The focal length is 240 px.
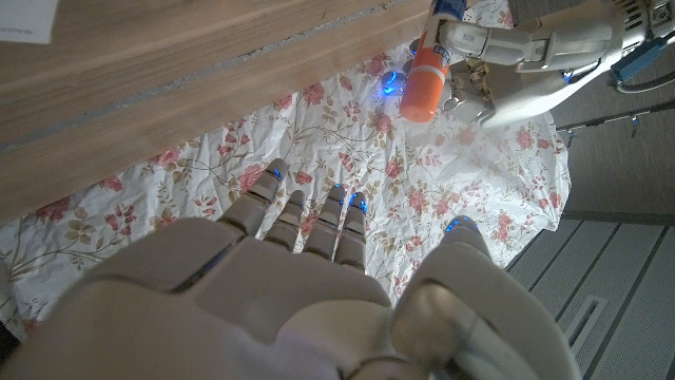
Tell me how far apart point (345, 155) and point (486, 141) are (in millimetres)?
525

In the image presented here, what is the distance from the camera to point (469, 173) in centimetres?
78.1

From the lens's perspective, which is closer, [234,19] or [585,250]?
[234,19]

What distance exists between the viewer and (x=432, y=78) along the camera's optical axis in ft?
0.563

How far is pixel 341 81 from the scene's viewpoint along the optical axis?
647 millimetres

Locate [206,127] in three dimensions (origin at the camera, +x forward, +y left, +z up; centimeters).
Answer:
(48.6, 27.9, 13.5)

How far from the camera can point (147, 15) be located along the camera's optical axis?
0.608 feet

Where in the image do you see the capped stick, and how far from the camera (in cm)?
(424, 84), 17.2 cm

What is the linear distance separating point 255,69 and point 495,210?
2.871 ft

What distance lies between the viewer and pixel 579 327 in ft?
4.046

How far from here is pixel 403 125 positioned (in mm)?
695

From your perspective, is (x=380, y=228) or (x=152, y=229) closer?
(x=152, y=229)

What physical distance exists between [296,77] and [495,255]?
871 millimetres

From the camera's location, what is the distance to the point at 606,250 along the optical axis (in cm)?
151.5

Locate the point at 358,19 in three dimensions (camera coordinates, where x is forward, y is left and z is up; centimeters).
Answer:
(39.6, -2.8, 27.7)

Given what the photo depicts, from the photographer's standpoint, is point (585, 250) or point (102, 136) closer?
point (102, 136)

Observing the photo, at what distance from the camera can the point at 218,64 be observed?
30.0 cm

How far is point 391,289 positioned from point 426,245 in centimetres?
16.6
